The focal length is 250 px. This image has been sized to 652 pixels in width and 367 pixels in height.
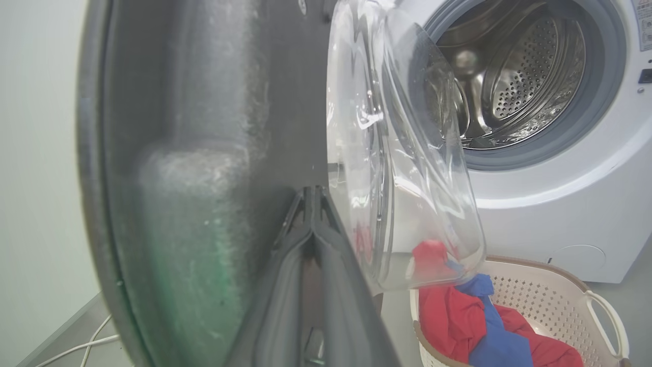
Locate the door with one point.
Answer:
(214,127)

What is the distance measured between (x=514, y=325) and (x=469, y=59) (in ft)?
1.683

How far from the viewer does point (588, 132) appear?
0.418 metres

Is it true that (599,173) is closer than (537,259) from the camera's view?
Yes

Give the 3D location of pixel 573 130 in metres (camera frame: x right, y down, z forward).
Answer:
(0.446, -0.083, 0.425)

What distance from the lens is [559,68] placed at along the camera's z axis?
0.408 meters

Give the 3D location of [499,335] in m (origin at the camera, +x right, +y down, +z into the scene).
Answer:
(0.320, 0.289, 0.438)

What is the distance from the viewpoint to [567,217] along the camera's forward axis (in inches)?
19.00

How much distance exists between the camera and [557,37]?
37.9cm

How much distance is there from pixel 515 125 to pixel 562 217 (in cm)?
21.3

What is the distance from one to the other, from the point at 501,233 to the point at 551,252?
0.392 ft

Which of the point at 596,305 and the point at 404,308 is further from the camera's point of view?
the point at 404,308

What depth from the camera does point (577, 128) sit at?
0.421 m

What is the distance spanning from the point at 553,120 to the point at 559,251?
0.294 metres

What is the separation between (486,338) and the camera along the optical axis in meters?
0.445

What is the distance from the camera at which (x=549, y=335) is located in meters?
0.463

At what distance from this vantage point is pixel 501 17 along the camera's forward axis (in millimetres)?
386
